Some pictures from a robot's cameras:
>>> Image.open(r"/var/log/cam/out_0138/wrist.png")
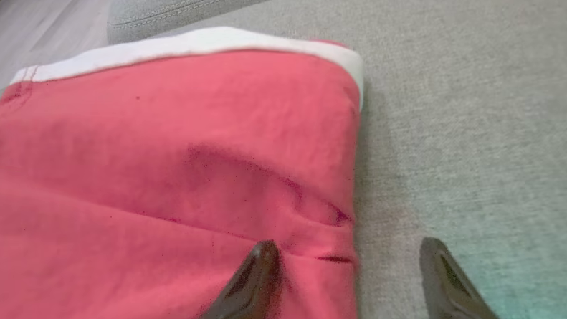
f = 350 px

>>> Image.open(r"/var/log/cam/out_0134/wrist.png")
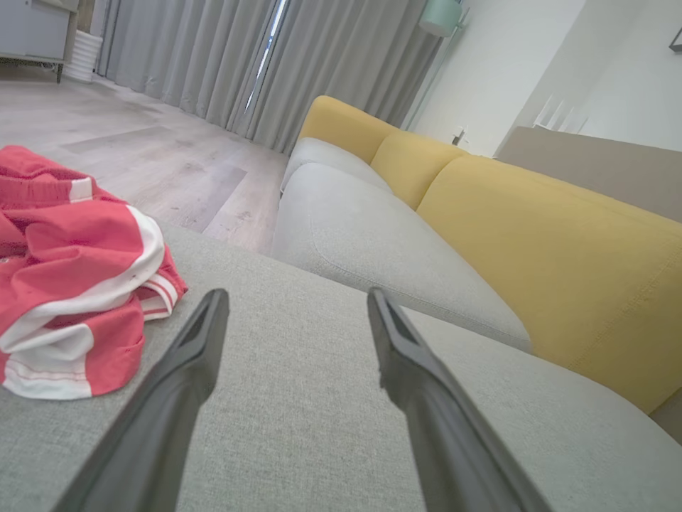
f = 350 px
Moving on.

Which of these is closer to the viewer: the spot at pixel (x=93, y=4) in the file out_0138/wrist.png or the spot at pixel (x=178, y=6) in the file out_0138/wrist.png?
spot at pixel (x=178, y=6) in the file out_0138/wrist.png
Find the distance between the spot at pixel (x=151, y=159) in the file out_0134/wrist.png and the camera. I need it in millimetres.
1714
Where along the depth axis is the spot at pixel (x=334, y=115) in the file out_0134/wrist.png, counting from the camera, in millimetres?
2760
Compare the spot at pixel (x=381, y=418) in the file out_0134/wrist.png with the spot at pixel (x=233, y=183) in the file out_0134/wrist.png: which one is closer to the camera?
spot at pixel (x=381, y=418) in the file out_0134/wrist.png
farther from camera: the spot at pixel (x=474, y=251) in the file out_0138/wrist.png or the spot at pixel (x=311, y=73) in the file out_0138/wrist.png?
spot at pixel (x=311, y=73) in the file out_0138/wrist.png
